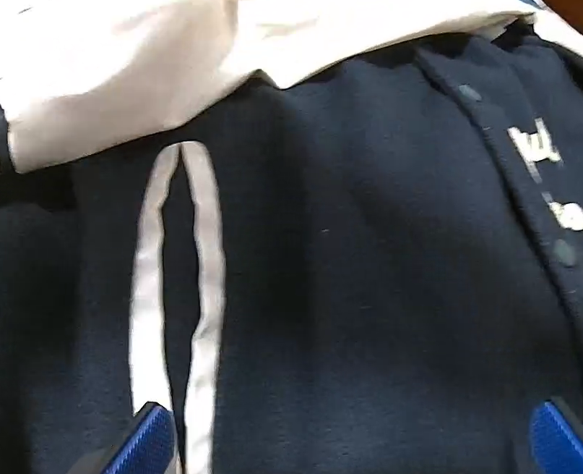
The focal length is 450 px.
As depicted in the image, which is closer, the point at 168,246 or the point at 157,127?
the point at 168,246

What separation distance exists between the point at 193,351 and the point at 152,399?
2.0 cm

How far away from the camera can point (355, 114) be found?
8.14 inches

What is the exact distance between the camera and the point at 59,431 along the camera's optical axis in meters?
0.110

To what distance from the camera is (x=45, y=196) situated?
0.155 meters

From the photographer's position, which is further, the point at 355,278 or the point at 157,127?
the point at 157,127

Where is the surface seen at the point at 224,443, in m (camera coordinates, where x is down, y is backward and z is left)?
(0.058, -0.117, 0.021)

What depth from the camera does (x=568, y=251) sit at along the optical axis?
18.6 centimetres

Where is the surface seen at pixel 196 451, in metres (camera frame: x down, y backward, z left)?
(0.060, -0.115, 0.029)

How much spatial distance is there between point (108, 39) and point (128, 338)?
0.118 meters

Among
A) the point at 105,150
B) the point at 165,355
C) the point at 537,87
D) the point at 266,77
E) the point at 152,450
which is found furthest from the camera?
the point at 537,87

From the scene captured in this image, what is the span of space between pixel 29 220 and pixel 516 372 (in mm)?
192

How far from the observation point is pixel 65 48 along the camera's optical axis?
15.3cm

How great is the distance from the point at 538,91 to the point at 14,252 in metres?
0.338

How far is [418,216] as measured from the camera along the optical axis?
0.562ft

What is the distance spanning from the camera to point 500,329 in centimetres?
15.2

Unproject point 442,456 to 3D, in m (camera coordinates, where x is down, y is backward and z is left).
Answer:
(0.069, -0.121, -0.046)

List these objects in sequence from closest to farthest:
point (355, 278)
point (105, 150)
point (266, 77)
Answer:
point (355, 278)
point (105, 150)
point (266, 77)

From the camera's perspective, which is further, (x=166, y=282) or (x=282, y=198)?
(x=282, y=198)

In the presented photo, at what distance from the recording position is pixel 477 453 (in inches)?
4.91

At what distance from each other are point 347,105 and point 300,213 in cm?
8.0

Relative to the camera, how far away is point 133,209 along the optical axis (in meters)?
0.152

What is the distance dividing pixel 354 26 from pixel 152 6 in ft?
0.392
